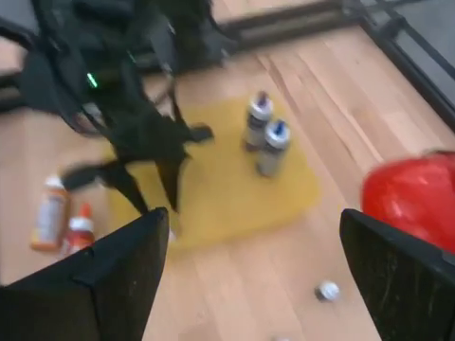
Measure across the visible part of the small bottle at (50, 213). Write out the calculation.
Actual size: about 3.5 cm
Edges: (39, 211), (67, 218)
Apparent size = sqrt((67 - 39)^2 + (218 - 211)^2) = 29 px
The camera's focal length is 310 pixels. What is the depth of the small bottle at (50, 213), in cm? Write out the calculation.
Depth = focal length * actual size / apparent size = 310 * 3.5 / 29 = 37.4 cm
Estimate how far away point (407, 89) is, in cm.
55.9
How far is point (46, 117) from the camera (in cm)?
50.2
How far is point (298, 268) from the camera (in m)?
0.402
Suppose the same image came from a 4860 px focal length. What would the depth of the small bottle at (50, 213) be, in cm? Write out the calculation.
Depth = focal length * actual size / apparent size = 4860 * 3.5 / 29 = 586.6 cm
